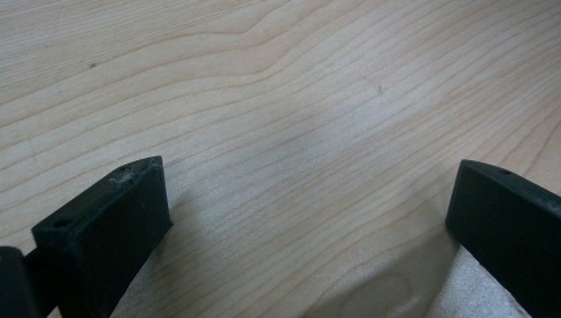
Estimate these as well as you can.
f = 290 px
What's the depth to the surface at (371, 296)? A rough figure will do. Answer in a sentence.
The depth at the surface at (371, 296) is 9 cm.
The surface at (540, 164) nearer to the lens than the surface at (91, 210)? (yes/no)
no
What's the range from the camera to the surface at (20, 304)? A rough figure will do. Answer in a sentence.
In camera coordinates, the surface at (20, 304) has a depth of 5 cm.
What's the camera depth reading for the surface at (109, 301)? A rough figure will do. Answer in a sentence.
The depth of the surface at (109, 301) is 6 cm.
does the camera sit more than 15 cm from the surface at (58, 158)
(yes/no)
no
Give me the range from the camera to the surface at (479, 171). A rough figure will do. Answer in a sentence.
Looking through the camera, the surface at (479, 171) is about 7 cm away.
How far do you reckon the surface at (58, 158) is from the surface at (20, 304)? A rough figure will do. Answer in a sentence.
distance from the surface at (58, 158) to the surface at (20, 304) is roughly 8 cm
